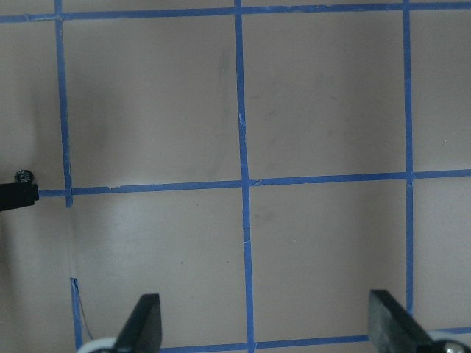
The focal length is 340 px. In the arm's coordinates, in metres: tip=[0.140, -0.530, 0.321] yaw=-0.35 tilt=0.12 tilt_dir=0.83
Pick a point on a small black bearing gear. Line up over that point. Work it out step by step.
Small black bearing gear: pixel (23, 176)
Going straight down, the gripper lands at: (236, 217)
Error right in the image ≈ -0.291 m
Error up in the image ≈ 0.065 m
Image right, in the arm's axes = (cos(yaw), sin(yaw)) = (cos(-0.35), sin(-0.35)) = (0.939, -0.343)
Image up, in the arm's axes = (-sin(yaw), cos(yaw)) = (0.343, 0.939)
Move = error right * image right + error up * image up = -0.291 * (0.939, -0.343) + 0.065 * (0.343, 0.939) = (-0.251, 0.161) m
Goal = tip + move = (0.140, -0.530) + (-0.251, 0.161) = (-0.111, -0.369) m
Length of the move = sqrt((-0.251)^2 + 0.161^2) = 0.298 m
Already lined up (within 0.02 m)? 0.298 >= 0.02, so no
